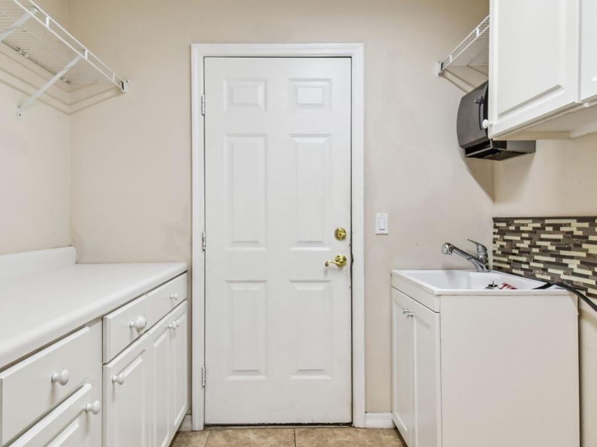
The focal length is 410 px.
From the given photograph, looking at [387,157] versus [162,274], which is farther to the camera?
[387,157]

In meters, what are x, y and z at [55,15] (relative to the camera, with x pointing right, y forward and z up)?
(-1.27, 2.09, 1.08)

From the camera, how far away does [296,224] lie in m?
2.24

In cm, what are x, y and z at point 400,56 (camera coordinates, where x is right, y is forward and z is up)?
(56, 228, 92)

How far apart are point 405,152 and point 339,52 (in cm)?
66

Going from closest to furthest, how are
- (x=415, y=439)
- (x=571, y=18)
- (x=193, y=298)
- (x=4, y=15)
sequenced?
(x=571, y=18) → (x=4, y=15) → (x=415, y=439) → (x=193, y=298)

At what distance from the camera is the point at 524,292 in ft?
5.26

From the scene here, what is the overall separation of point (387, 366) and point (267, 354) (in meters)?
0.67

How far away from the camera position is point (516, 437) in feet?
5.20

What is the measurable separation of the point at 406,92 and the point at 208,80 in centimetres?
110

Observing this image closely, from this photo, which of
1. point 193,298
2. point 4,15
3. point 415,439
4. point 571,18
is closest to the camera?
point 571,18

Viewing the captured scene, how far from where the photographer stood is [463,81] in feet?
7.52

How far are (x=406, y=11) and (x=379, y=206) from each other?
1087 mm

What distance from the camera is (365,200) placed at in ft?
7.44

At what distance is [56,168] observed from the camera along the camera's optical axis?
2055mm

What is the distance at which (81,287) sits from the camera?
54.8 inches

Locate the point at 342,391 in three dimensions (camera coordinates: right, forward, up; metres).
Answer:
(0.24, 2.24, -0.93)

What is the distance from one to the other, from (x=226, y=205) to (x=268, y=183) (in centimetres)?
26

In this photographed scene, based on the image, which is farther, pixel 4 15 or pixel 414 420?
pixel 414 420

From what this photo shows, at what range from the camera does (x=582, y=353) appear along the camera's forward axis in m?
1.62

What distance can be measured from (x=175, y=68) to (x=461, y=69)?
1575mm

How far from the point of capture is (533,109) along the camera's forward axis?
1.42m
